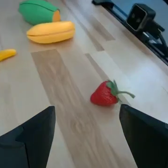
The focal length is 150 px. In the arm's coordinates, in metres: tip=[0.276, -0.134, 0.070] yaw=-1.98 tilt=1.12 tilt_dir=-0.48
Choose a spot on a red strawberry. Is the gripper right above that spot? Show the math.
Red strawberry: pixel (105, 95)
Going straight down, the gripper lands at: (72, 150)
Error right in the picture ~ 0.037 m
Error up in the picture ~ 0.061 m
Picture right, in the arm's axes = (cos(yaw), sin(yaw)) = (cos(-1.98), sin(-1.98)) = (-0.398, -0.917)
Picture up, in the arm's axes = (-sin(yaw), cos(yaw)) = (0.917, -0.398)
Move = error right * picture right + error up * picture up = 0.037 * (-0.398, -0.917) + 0.061 * (0.917, -0.398) = (0.041, -0.058) m
Target = tip + move = (0.276, -0.134) + (0.041, -0.058) = (0.317, -0.192) m
Distance to move = sqrt(0.041**2 + (-0.058)**2) = 0.071 m
Lined up (within 0.02 m)? 0.071 >= 0.02, so no
